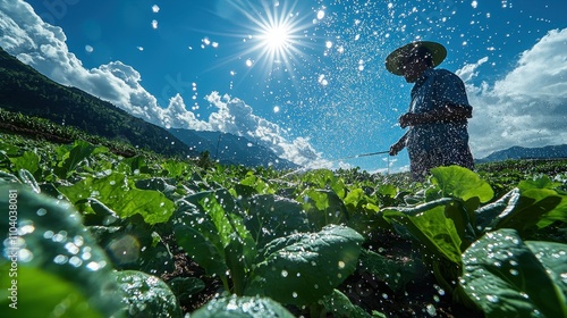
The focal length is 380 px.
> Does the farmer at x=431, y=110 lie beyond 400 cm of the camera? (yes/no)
No
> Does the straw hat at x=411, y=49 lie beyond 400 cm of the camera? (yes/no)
No
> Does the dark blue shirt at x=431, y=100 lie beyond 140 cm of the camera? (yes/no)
Yes
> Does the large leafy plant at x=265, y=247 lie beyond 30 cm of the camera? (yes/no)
Yes
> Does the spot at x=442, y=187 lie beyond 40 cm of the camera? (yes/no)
Yes
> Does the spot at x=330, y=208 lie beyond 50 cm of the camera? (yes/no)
Yes
